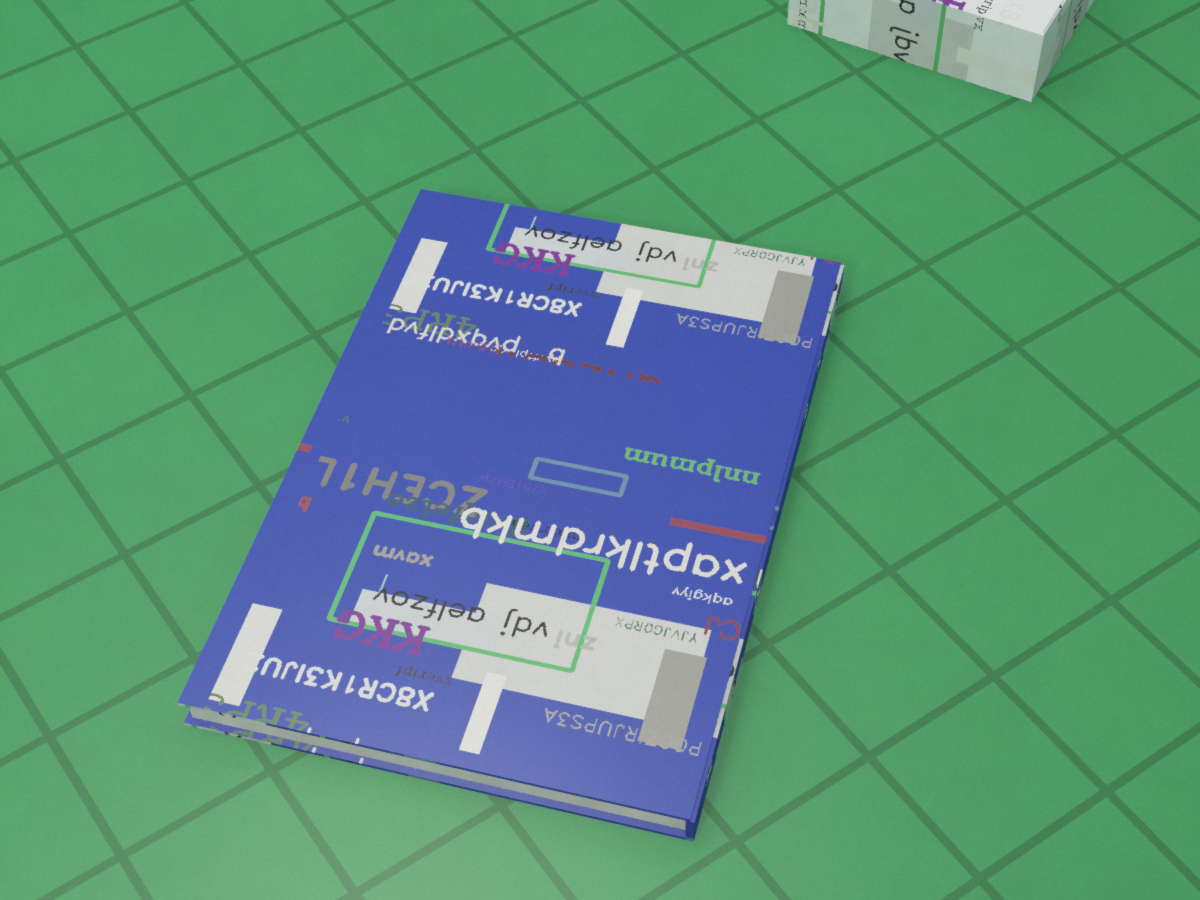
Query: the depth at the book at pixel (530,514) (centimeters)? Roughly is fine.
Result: 52
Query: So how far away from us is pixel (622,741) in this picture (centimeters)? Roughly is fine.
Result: 48
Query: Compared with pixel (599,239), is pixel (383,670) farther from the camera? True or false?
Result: false
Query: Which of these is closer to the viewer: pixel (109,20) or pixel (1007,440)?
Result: pixel (1007,440)
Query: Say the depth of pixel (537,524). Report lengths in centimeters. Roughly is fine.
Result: 52
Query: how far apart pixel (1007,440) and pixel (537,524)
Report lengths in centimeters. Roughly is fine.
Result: 13
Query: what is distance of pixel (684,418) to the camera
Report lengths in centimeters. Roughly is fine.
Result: 54
